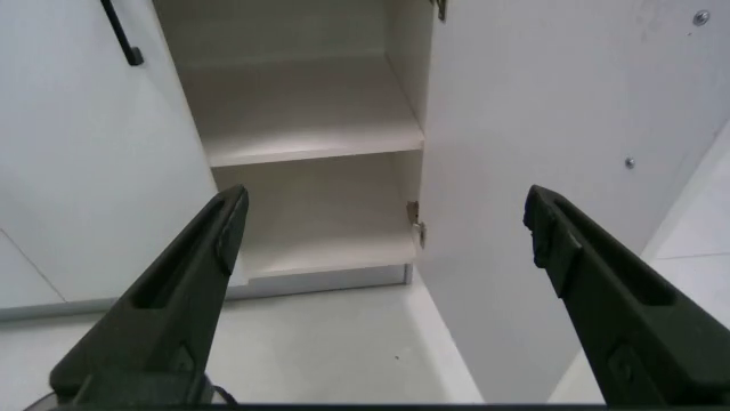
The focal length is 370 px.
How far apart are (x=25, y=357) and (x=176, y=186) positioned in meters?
0.59

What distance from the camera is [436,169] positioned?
0.60 metres

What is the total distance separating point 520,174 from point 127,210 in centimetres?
62.8

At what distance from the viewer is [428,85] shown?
575 millimetres

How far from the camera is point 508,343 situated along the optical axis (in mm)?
470

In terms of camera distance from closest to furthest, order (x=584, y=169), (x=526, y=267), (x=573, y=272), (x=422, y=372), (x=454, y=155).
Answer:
(x=573, y=272) < (x=584, y=169) < (x=526, y=267) < (x=454, y=155) < (x=422, y=372)

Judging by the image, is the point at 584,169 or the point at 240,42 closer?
the point at 584,169

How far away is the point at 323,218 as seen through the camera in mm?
869

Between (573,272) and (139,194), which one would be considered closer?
(573,272)

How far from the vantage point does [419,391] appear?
710mm

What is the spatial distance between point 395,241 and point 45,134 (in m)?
0.63

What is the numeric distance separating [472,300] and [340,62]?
0.65 m

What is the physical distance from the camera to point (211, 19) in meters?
0.88

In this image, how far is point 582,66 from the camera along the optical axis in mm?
279

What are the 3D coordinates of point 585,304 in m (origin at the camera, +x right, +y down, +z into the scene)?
(0.057, 0.025, 0.094)

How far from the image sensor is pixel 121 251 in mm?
704

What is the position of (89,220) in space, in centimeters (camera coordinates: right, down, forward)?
(-48.1, 2.5, 65.1)

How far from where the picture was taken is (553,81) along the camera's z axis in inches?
12.23

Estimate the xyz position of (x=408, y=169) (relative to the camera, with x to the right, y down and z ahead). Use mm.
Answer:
(97, -78, 789)

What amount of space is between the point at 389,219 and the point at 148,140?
502mm

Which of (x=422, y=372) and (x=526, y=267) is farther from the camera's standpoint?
(x=422, y=372)

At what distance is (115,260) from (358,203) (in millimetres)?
513

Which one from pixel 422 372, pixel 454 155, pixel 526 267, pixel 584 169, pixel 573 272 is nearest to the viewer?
pixel 573 272
